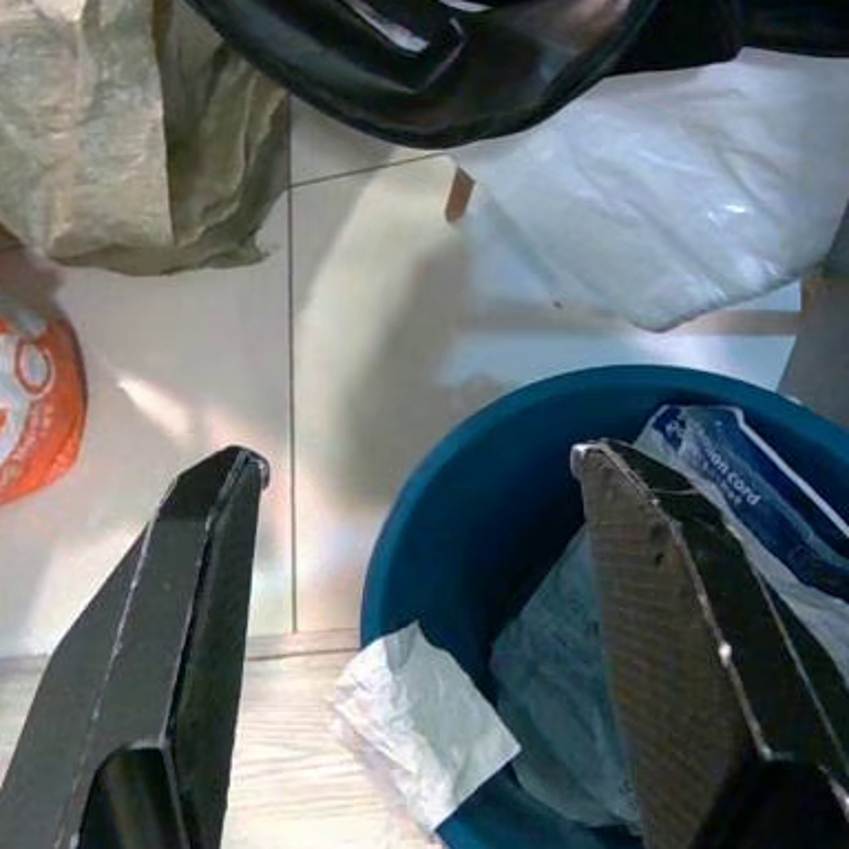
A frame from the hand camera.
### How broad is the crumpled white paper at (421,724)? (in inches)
3.9 inches

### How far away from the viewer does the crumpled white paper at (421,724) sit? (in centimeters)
49.5 centimeters

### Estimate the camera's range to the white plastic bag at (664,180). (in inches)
22.6 inches

